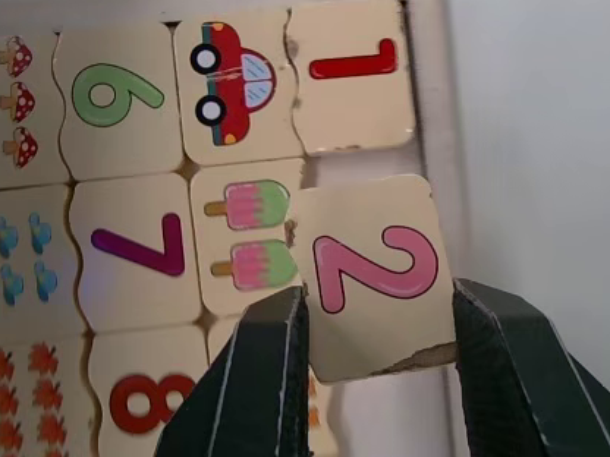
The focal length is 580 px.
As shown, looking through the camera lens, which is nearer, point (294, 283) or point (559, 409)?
point (559, 409)

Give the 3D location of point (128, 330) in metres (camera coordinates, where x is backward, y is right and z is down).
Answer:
(-0.137, -0.042, 0.024)

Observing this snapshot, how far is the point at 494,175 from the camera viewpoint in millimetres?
144

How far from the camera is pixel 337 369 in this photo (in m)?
0.10

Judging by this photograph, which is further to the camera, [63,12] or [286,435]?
[63,12]

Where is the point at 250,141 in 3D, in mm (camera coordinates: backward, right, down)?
(-139, -13, -21)

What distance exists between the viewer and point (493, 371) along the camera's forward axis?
77 mm

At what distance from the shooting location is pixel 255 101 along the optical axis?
140mm

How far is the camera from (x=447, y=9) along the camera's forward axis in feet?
0.48

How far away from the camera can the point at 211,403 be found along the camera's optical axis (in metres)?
0.07

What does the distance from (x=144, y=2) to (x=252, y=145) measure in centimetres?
4.4

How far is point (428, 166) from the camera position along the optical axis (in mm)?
141

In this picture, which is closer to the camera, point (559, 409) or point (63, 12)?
point (559, 409)

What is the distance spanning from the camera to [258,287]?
13.7cm

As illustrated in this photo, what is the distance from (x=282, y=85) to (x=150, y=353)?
0.07 meters

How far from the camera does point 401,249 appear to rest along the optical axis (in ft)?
0.33

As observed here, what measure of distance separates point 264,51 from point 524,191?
73 millimetres

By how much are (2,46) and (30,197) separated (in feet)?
0.12

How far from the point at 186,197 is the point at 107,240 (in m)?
0.02

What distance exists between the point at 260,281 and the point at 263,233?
0.038ft

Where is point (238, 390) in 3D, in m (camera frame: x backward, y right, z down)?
(-0.070, -0.008, 0.020)
